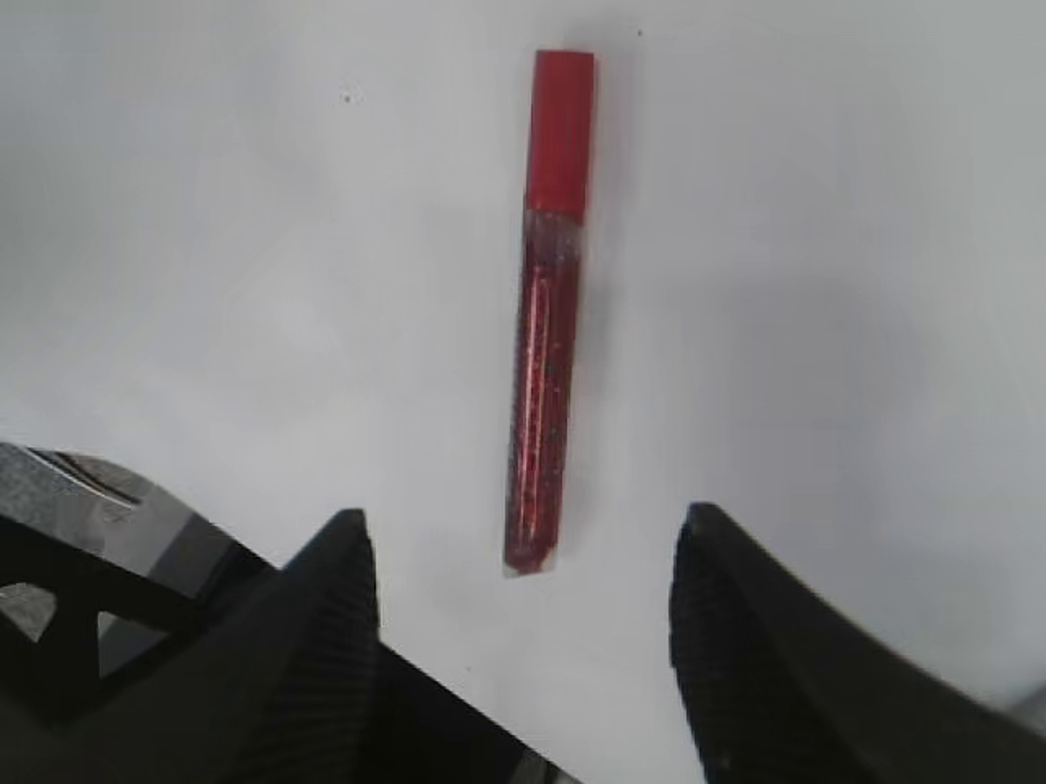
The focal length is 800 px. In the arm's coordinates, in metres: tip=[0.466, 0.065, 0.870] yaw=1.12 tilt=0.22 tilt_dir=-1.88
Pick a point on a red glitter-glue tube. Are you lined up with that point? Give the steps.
Red glitter-glue tube: at (564, 74)
Where the gripper would land: (580, 337)
Error right in the image ≈ -0.006 m
Error up in the image ≈ 0.057 m
Image right, in the arm's axes = (cos(yaw), sin(yaw)) = (cos(1.12), sin(1.12)) = (0.436, 0.900)
Image up, in the arm's axes = (-sin(yaw), cos(yaw)) = (-0.900, 0.436)
Move = error right × image right + error up × image up = -0.006 × (0.436, 0.900) + 0.057 × (-0.900, 0.436) = (-0.054, 0.019) m
New position = tip + move = (0.466, 0.065) + (-0.054, 0.019) = (0.412, 0.084) m
Distance to move = √((-0.054)² + 0.019²) = 0.057 m
Lined up (within 0.02 m)? 0.057 ≥ 0.02, so no
